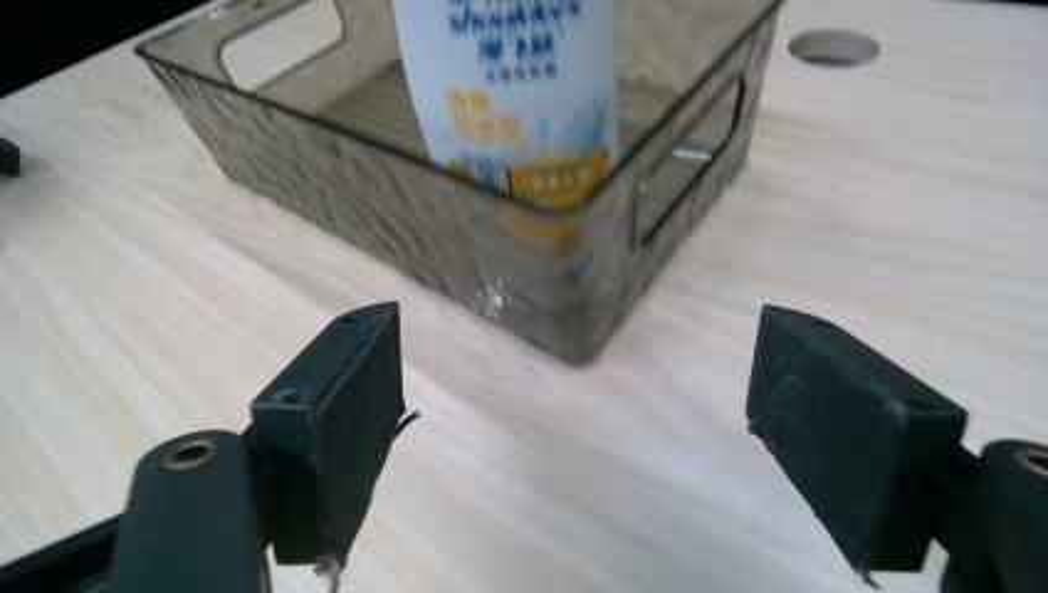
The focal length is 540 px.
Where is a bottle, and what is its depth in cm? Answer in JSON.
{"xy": [512, 87], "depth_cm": 14.3}
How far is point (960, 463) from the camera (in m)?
0.06
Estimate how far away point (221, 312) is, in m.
0.24
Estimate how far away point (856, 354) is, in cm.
7.6
